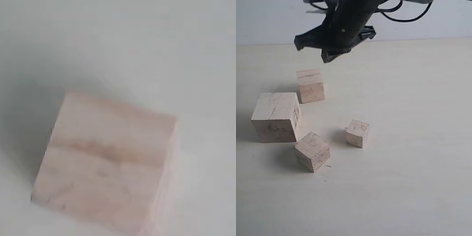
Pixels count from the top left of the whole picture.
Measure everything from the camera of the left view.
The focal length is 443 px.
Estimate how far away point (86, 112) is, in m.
0.22
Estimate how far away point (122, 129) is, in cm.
21.5
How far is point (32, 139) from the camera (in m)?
0.29
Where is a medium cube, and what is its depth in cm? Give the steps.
Pixel: (105, 164)
Edge pixels: (88, 220), (126, 103)
Span in the image = √((126 - 88)² + (220 - 103)²) = 123 px
Actual span ≈ 5.9 cm
Depth = focal length × actual span / span in the image = 443 × 5.9 / 123 = 21.2 cm
